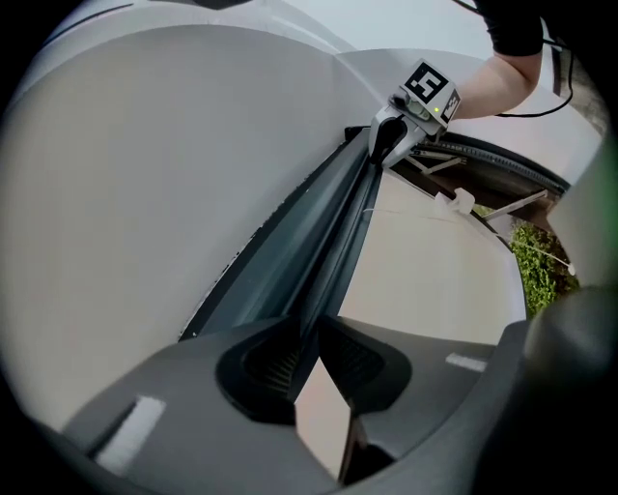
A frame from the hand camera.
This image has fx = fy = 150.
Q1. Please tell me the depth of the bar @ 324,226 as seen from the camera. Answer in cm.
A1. 14.8 centimetres

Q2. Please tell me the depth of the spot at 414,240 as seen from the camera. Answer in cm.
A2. 31.0 centimetres

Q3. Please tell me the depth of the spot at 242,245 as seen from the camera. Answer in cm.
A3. 22.4 centimetres

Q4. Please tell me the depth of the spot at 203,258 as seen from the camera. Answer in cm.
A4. 17.0 centimetres

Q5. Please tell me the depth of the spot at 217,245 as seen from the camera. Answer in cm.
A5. 18.5 centimetres

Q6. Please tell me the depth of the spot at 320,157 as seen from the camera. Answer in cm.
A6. 36.9 centimetres

